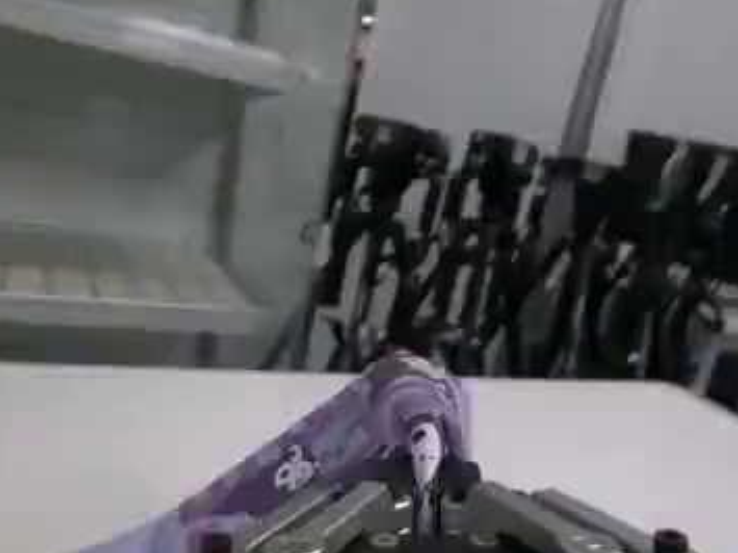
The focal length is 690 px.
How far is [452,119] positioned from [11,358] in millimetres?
1169

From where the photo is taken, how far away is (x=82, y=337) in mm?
1257

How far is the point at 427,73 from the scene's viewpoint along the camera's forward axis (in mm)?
1720

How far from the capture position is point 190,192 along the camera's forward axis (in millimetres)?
1322

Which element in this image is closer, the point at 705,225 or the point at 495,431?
the point at 495,431

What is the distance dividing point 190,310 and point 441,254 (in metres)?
0.518

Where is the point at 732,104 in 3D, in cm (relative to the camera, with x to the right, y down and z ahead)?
(120.1, -56.4, 225.7)

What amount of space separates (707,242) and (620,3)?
0.765 m

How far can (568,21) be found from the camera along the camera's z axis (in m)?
1.895

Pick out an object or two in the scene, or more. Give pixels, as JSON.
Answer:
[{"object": "printed fabric", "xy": [317, 460]}]

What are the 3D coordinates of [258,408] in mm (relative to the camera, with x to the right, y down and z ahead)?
(-93, 112, 580)

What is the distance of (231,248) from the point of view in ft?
4.484

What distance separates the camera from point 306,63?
3.380 feet

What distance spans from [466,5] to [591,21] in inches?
17.16

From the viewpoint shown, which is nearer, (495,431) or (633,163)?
(495,431)

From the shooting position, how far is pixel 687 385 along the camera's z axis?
159.6cm

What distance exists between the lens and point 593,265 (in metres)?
1.570

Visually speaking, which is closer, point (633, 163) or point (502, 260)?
point (502, 260)
